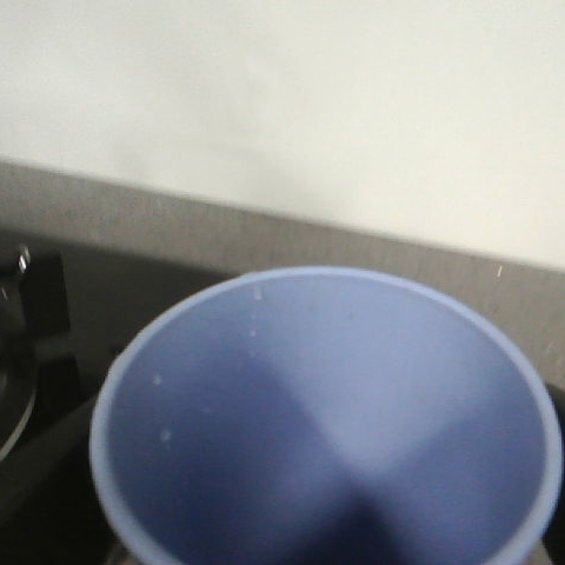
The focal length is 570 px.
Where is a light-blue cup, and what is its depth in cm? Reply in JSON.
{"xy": [306, 414], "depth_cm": 17.1}
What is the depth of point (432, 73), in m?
0.404
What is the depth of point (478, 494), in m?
0.129
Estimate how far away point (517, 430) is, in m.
0.117
